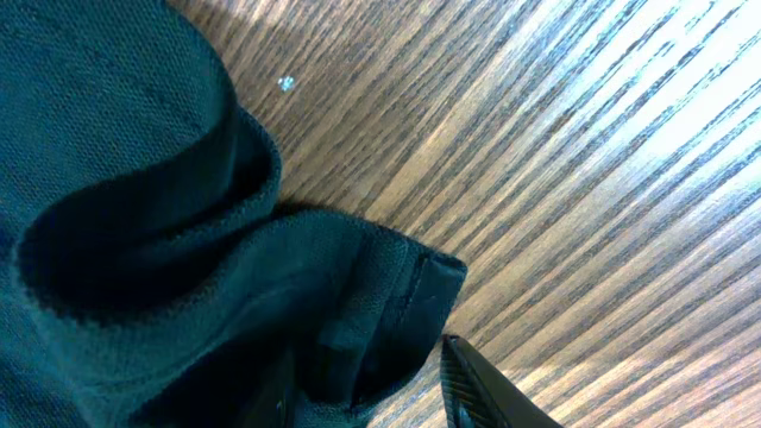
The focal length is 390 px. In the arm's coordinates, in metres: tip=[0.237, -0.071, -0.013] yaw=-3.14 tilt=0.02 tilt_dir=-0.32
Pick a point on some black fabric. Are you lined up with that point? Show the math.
Black fabric: at (131, 196)
Where the gripper would land: (376, 354)
Offset right in the picture: about -0.046 m
Offset up in the picture: about 0.043 m
Picture right, in the arm's axes = (cos(yaw), sin(yaw)) = (cos(-3.14), sin(-3.14)) = (-1.000, -0.002)
Picture up, in the arm's axes = (-sin(yaw), cos(yaw)) = (0.002, -1.000)
Move = offset right * picture right + offset up * picture up = -0.046 * (-1.000, -0.002) + 0.043 * (0.002, -1.000) = (0.046, -0.043) m
Target = tip + move = (0.237, -0.071) + (0.046, -0.043) = (0.283, -0.114) m
Distance to move = sqrt(0.046^2 + (-0.043)^2) = 0.063 m
Lined up (within 0.02 m)? 0.063 >= 0.02, so no
